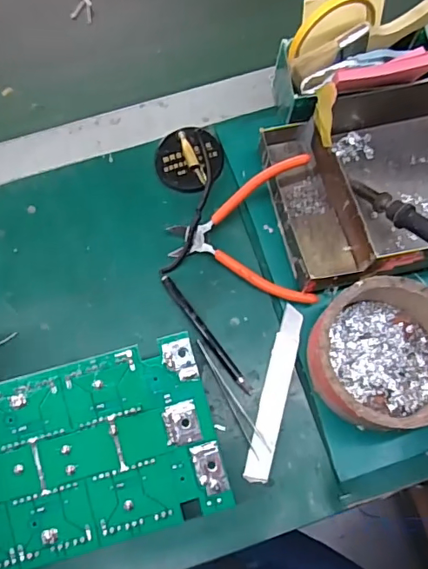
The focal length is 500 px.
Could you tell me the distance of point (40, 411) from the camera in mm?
381

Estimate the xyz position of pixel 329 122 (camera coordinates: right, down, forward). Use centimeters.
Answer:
(10.1, -14.3, 44.4)

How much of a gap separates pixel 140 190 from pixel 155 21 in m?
0.23

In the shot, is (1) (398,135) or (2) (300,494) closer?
(2) (300,494)

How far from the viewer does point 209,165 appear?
0.50m

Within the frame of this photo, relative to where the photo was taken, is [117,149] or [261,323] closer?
[261,323]

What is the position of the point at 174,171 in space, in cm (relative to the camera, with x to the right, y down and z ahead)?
(-4.0, -11.4, 50.5)

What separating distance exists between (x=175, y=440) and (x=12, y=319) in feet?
0.65

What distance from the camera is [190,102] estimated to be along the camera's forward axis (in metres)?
0.54

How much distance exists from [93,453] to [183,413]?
0.07 m

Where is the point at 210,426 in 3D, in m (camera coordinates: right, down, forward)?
(-0.003, 0.112, 0.389)

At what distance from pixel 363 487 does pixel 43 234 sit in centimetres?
37.4

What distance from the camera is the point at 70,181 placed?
19.82 inches

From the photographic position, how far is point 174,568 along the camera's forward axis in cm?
40.1

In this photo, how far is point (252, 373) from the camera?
0.45 metres

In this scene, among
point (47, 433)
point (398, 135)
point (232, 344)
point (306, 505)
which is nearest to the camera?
point (47, 433)

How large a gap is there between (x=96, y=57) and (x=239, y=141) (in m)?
0.19

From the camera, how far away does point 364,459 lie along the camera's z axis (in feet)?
1.39

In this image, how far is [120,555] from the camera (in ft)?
1.31

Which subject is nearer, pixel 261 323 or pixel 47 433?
pixel 47 433

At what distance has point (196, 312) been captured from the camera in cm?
46.4

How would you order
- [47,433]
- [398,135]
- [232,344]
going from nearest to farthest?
[47,433], [232,344], [398,135]

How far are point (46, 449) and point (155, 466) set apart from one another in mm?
84
